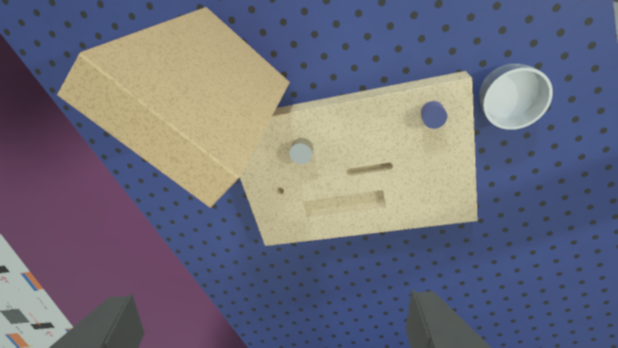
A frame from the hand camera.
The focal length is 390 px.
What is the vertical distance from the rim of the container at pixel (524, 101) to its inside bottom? approximately 1.6 centimetres
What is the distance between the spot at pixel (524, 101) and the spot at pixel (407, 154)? approximately 9.4 centimetres
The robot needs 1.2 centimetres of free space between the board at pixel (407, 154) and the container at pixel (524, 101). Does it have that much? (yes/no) no
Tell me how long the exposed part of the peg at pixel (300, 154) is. approximately 1.1 centimetres
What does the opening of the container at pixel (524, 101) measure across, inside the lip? approximately 4.2 centimetres
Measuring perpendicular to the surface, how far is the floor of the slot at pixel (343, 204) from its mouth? approximately 0.7 centimetres
